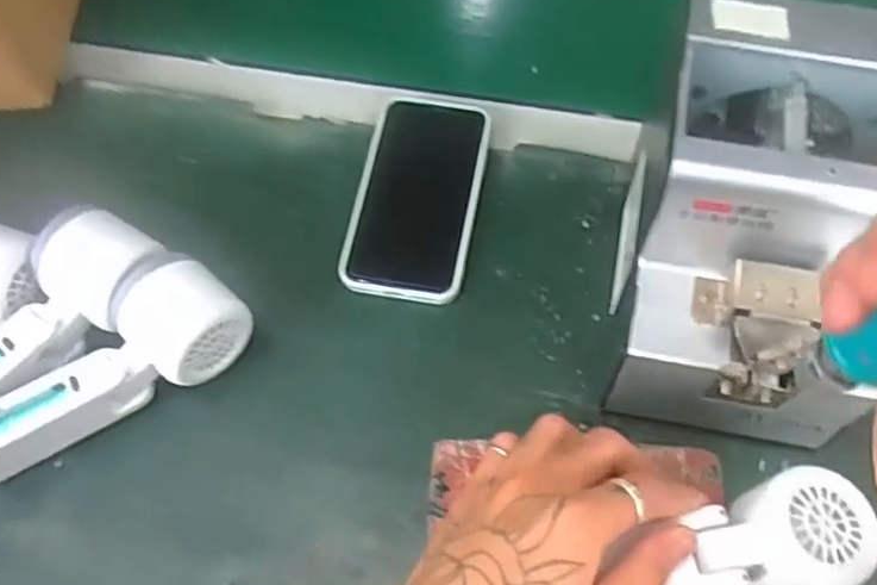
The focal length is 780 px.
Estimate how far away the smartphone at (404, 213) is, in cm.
49.4
